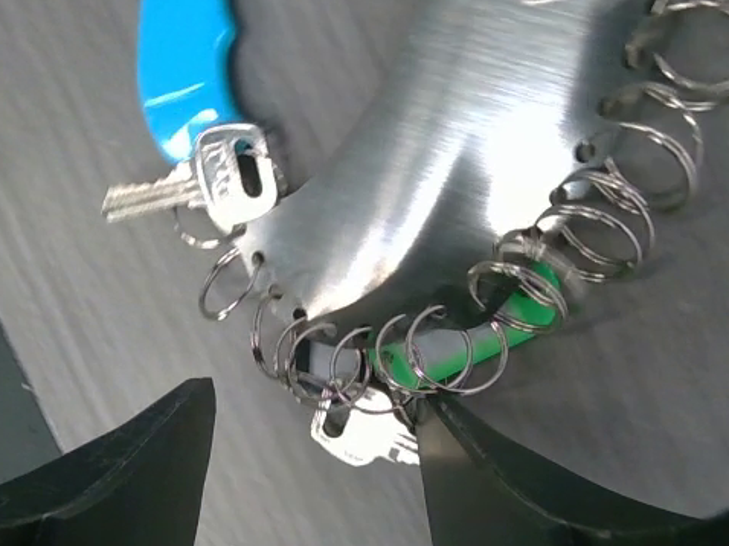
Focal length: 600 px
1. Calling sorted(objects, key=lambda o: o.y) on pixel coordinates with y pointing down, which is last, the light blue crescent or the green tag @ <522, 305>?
the green tag
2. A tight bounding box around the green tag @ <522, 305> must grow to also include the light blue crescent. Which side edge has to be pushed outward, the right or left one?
left
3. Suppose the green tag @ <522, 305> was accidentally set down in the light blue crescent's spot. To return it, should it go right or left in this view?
right
